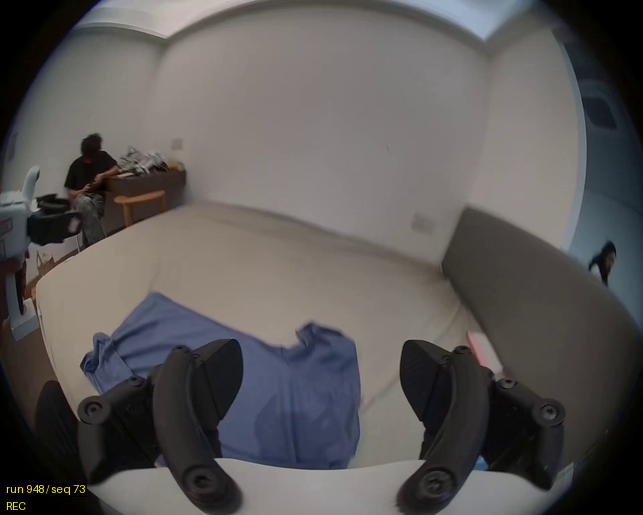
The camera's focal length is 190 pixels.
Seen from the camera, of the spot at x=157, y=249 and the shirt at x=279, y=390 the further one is the spot at x=157, y=249.
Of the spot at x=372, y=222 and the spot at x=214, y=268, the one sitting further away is the spot at x=372, y=222.
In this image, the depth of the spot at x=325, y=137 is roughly 1.067 meters.
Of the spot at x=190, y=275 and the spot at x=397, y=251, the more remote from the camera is the spot at x=397, y=251.
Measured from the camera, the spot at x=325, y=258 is 0.929 meters away.
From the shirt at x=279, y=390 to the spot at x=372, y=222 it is 1.140 meters.
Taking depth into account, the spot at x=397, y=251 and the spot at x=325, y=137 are 0.908 meters apart.
